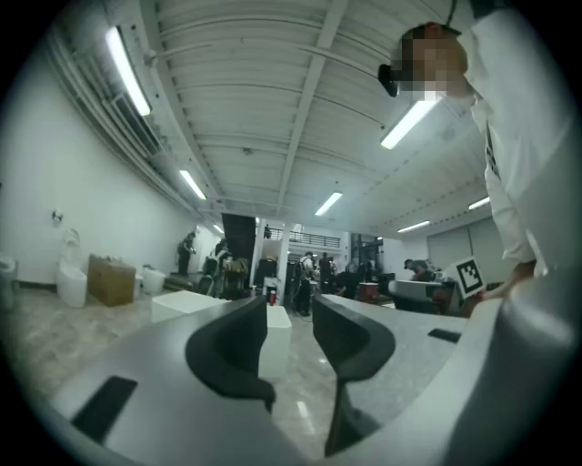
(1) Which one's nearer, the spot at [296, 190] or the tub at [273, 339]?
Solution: The tub at [273, 339]
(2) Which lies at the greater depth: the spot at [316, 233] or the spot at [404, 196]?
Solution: The spot at [316, 233]
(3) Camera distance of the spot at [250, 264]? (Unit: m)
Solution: Around 4.62 m
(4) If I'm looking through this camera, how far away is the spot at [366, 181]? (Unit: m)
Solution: Around 2.50 m
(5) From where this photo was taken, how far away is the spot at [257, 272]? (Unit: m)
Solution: Around 4.22 m
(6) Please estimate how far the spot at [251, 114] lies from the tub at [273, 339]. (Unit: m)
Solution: Around 2.61 m
